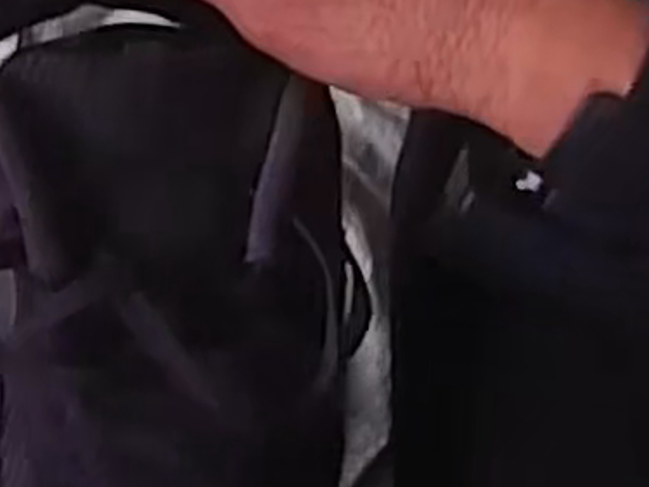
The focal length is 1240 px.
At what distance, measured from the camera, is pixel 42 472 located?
354 mm

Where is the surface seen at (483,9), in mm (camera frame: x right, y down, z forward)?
(38, -56, 298)

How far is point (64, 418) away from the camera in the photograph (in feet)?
1.127

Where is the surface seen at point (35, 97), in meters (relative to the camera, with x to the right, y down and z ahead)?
(-0.075, -0.037, 0.317)

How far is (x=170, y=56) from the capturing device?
1.072 ft

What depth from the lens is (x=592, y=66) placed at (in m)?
0.292

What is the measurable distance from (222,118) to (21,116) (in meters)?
0.053

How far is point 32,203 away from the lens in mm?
316

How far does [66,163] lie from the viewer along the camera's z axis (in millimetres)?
319

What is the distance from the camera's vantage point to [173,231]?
333mm

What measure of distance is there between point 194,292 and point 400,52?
87 millimetres

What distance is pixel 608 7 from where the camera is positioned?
295 mm

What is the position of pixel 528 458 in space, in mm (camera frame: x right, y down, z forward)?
(78, 82, 474)

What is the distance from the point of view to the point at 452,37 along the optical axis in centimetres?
30.0
